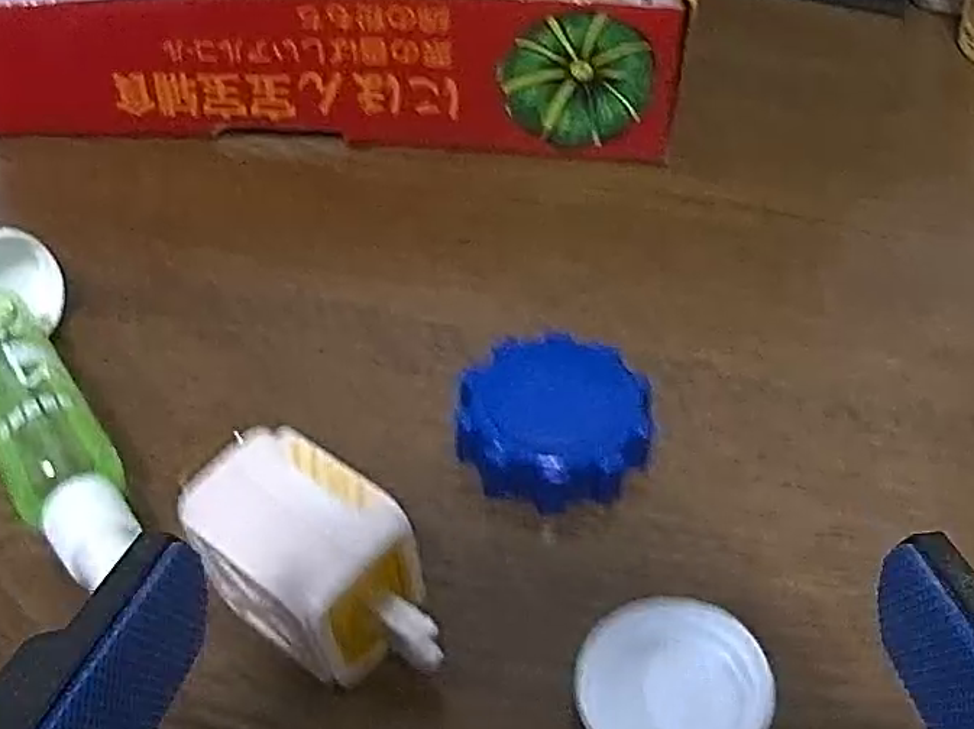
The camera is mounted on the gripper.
Q1. The blue gear-shaped cap or the red cardboard box, which one's closer? Tell me briefly.
A1. Closer: the blue gear-shaped cap

Q2. How wide is the blue gear-shaped cap, for grasping purposes? Tell me briefly.
A2. It's about 5.0 cm across.

